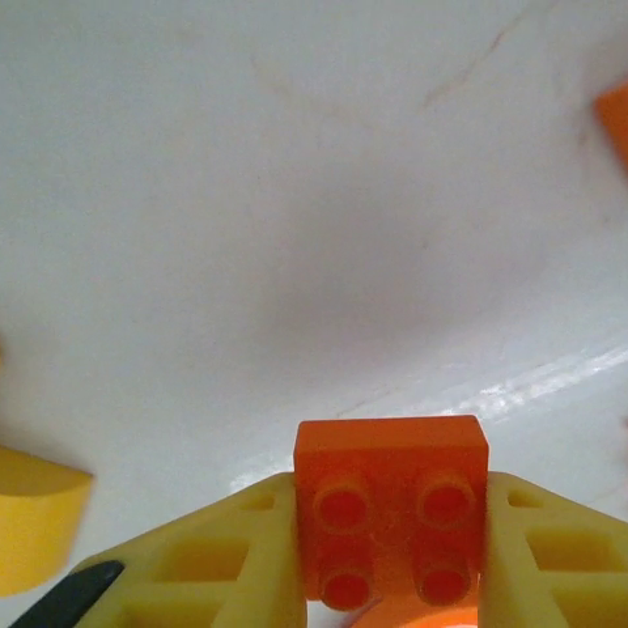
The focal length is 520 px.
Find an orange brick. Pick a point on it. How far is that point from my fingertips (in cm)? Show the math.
Where the fingertips would meet: pixel (392, 504), depth ~ 9.4 cm
Orange brick: pixel (390, 489), depth ~ 8.2 cm
Ahead = object depth - fingertip depth = 8.2 - 9.4 = -1.2 cm
Right of the fingertips ~ -0.1 cm
Down from the fingertips ~ -0.7 cm
Straight-line distance = sqrt(ahead**2 + right**2 + down**2) = sqrt((-1.2)**2 + (-0.1)**2 + (-0.7)**2) = 1.4 cm
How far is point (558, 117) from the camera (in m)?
0.14
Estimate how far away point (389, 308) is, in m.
0.14
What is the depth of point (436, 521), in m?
0.08
